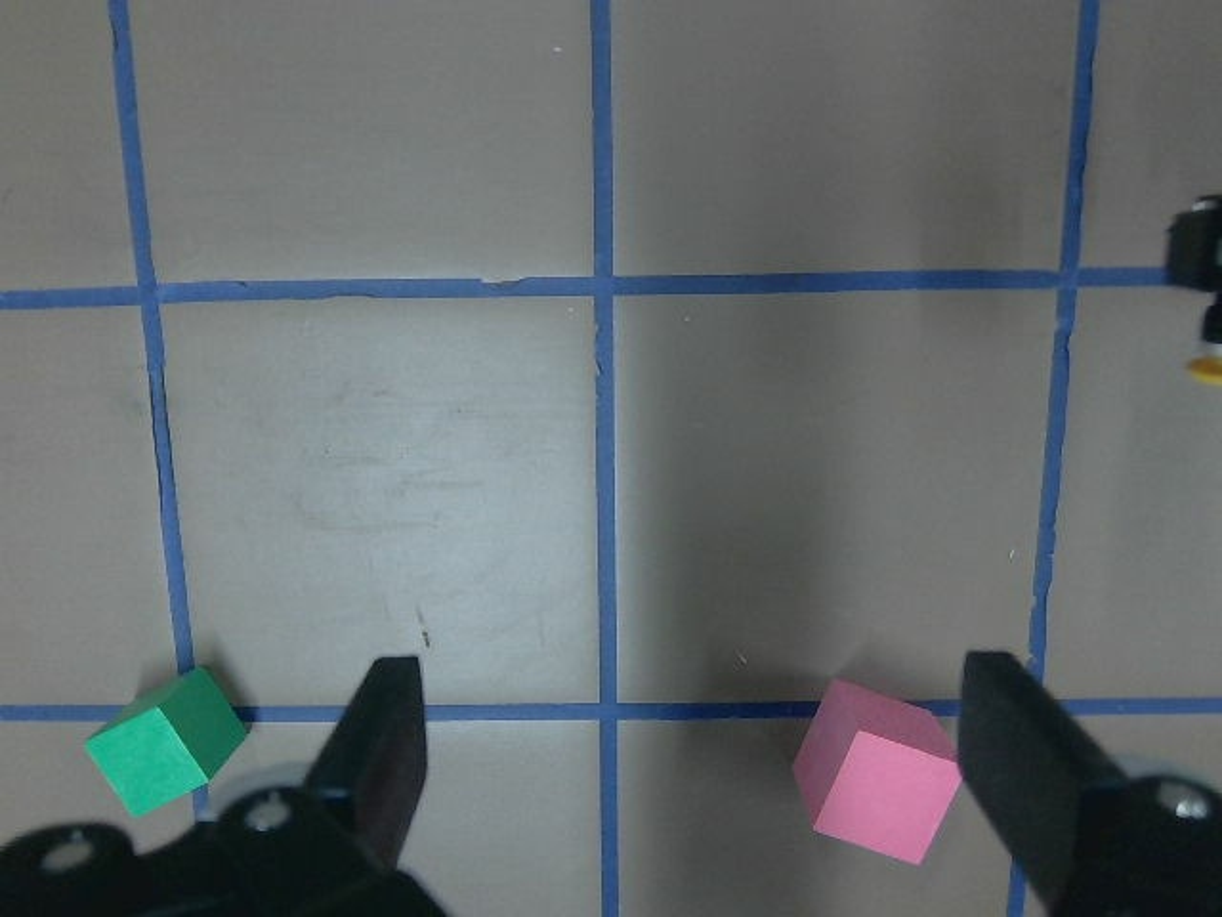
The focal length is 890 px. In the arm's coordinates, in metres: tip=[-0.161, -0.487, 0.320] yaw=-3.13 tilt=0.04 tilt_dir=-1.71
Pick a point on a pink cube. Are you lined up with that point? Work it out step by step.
Pink cube: pixel (875, 772)
Where the gripper would land: (658, 431)
Gap right in the image: about 0.105 m
Gap up in the image: about -0.162 m
Image right, in the arm's axes = (cos(yaw), sin(yaw)) = (cos(-3.13), sin(-3.13)) = (-1.000, -0.012)
Image up, in the arm's axes = (-sin(yaw), cos(yaw)) = (0.012, -1.000)
Move = gap right * image right + gap up * image up = 0.105 * (-1.000, -0.012) + (-0.162) * (0.012, -1.000) = (-0.107, 0.161) m
Goal = tip + move = (-0.161, -0.487) + (-0.107, 0.161) = (-0.268, -0.326) m
Distance to move = sqrt((-0.107)^2 + 0.161^2) = 0.193 m
Lined up (within 0.02 m)? 0.193 >= 0.02, so no
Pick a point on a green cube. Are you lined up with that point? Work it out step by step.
Green cube: pixel (176, 734)
Where the gripper would land: (658, 431)
Gap right in the image: about -0.246 m
Gap up in the image: about -0.146 m
Image right, in the arm's axes = (cos(yaw), sin(yaw)) = (cos(-3.13), sin(-3.13)) = (-1.000, -0.012)
Image up, in the arm's axes = (-sin(yaw), cos(yaw)) = (0.012, -1.000)
Move = gap right * image right + gap up * image up = -0.246 * (-1.000, -0.012) + (-0.146) * (0.012, -1.000) = (0.244, 0.149) m
Goal = tip + move = (-0.161, -0.487) + (0.244, 0.149) = (0.083, -0.338) m
Distance to move = sqrt(0.244^2 + 0.149^2) = 0.286 m
Lined up (within 0.02 m)? 0.286 >= 0.02, so no
